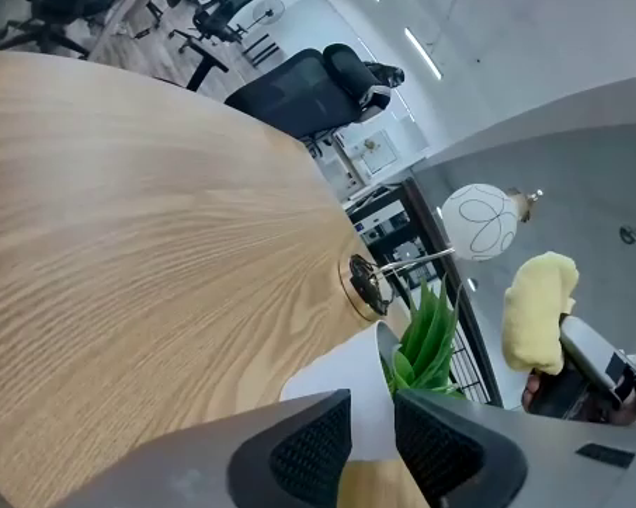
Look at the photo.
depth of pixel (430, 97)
380 centimetres.
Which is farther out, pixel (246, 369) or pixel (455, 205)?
Pixel (455, 205).
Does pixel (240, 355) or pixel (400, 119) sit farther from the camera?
Pixel (400, 119).
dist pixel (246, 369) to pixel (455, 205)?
34 centimetres.
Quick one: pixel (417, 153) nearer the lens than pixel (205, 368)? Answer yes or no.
No.
